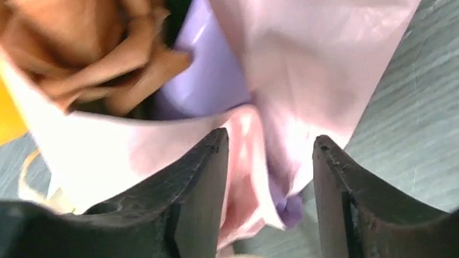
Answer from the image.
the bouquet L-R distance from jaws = left: 19 mm
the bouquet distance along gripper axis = 6 mm
